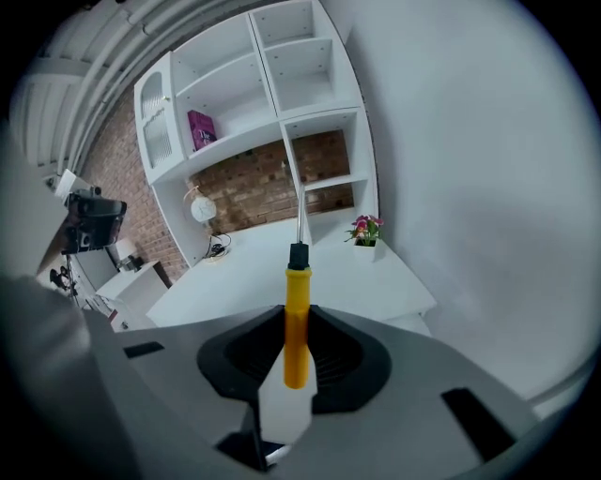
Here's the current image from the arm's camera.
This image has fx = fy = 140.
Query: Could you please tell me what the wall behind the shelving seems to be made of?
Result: Brick
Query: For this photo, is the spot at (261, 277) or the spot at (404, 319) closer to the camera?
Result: spot at (404, 319)
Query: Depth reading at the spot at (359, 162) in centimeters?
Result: 52.8
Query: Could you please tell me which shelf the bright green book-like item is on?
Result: It's purple, not green; it's on a left-hand shelf.
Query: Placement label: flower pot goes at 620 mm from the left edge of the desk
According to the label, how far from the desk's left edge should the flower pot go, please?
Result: 620 mm
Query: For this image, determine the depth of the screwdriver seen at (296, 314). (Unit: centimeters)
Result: 9.9
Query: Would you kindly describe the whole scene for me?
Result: A gripper holds a tool with a yellow and black handle in front of a white desk with a tall shelving unit. The mostly empty shelves hold a purple box-like item, and a small pot of flowers sits on the desk. A plain pale wall is on the right, and some dark equipment on a stand is on the left.
